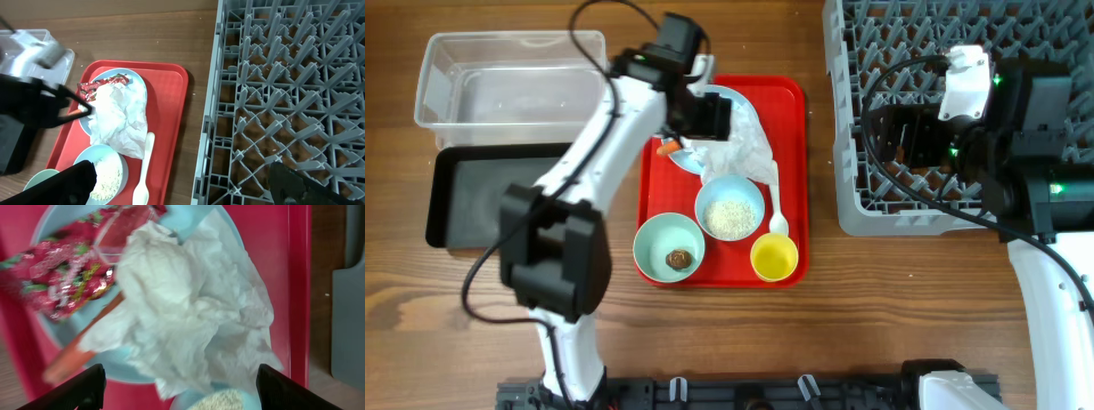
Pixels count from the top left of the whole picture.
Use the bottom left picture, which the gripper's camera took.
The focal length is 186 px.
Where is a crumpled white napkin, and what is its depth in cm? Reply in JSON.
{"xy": [188, 302], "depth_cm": 14.1}
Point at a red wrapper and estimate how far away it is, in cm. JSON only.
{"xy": [68, 262], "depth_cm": 14.2}
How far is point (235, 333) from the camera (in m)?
0.170
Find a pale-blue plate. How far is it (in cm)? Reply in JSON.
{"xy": [117, 369], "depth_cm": 16.9}
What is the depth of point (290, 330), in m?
0.230
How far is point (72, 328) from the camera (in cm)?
16.6
